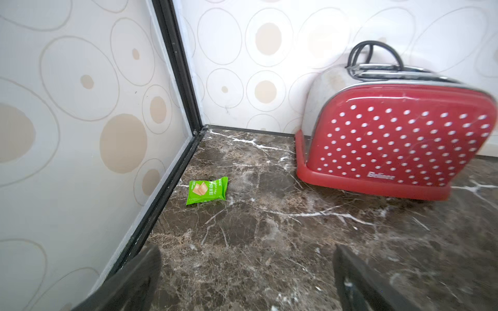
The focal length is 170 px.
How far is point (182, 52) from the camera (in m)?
0.416
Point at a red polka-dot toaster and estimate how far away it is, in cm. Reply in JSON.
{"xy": [396, 125], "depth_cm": 26.1}
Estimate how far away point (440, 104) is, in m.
0.238
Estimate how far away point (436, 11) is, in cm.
30.2
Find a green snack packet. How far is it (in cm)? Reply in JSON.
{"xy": [205, 190], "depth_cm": 35.2}
